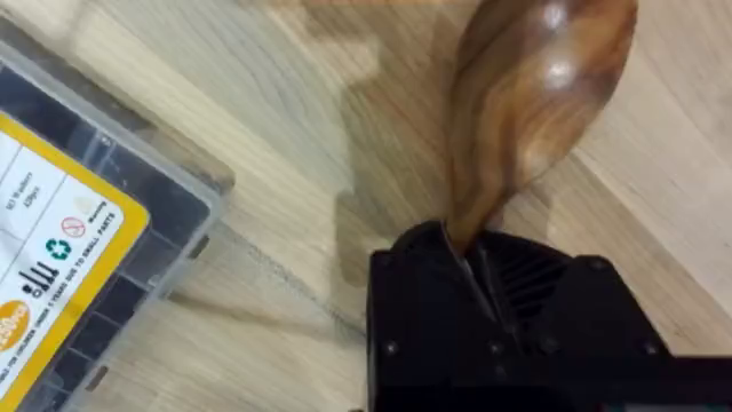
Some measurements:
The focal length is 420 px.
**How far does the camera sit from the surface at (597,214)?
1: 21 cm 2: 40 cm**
1: 21 cm

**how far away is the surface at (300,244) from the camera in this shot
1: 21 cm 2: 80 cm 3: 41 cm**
1: 21 cm

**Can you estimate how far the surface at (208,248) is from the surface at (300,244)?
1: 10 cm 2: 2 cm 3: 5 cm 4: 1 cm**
3: 5 cm

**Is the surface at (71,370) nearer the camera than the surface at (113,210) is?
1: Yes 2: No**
2: No

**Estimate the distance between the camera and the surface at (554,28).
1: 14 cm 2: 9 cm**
1: 14 cm

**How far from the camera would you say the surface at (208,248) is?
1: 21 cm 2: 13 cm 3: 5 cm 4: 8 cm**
1: 21 cm

